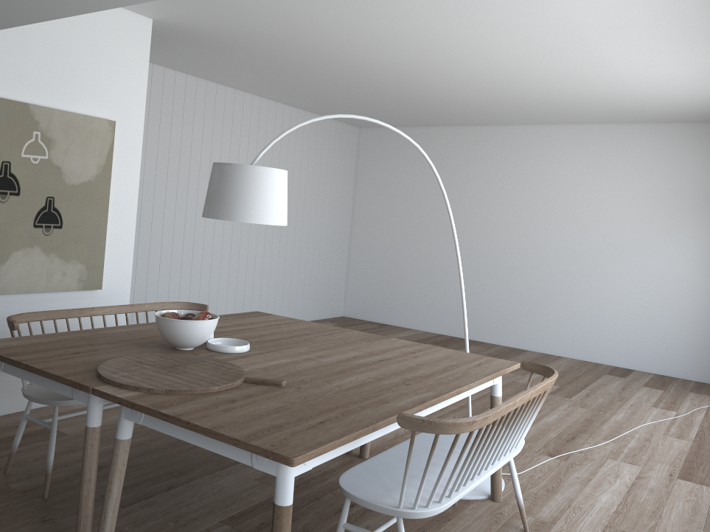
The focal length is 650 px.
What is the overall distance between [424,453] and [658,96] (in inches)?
190

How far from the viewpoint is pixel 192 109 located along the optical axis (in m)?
6.80

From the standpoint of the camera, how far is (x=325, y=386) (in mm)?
2723

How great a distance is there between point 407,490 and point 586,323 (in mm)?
6130

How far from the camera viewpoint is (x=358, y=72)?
20.0 ft

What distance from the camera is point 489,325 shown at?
8.68 meters

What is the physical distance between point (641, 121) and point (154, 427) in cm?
698

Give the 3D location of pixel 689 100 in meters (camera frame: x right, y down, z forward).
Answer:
(3.18, -1.58, 6.34)

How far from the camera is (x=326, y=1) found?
4.11 metres

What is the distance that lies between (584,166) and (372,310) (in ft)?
11.5

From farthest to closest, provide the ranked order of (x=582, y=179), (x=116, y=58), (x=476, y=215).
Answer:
(x=476, y=215), (x=582, y=179), (x=116, y=58)

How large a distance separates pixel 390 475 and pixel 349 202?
726cm

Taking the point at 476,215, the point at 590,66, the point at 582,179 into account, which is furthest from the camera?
the point at 476,215

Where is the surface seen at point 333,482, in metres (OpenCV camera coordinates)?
(-0.12, 1.19, 3.66)

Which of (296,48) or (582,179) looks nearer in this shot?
(296,48)

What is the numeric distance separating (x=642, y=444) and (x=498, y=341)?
3705 mm

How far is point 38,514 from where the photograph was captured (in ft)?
9.62

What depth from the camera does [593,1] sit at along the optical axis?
152 inches

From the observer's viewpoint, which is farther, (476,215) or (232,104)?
(476,215)

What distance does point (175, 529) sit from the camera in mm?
2945

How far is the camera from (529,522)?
3436 millimetres

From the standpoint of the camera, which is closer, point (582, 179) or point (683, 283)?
point (683, 283)

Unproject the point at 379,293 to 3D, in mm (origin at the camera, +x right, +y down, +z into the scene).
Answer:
(349, 396, 9532)
